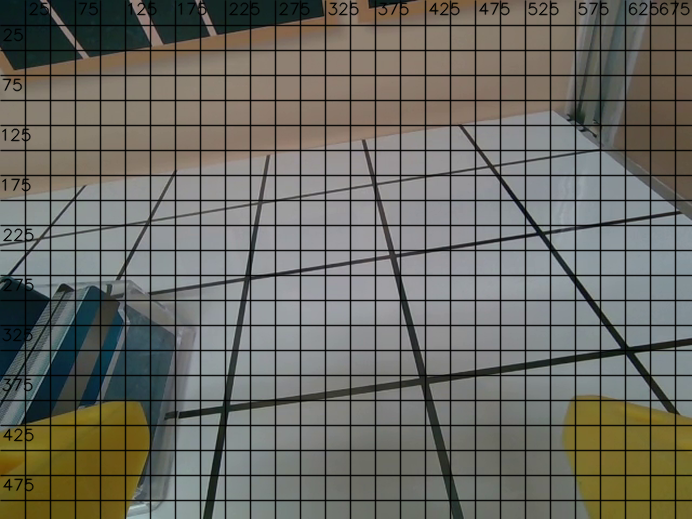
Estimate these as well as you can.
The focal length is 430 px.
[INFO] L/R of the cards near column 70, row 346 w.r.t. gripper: Left.
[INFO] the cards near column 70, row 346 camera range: 183 mm.
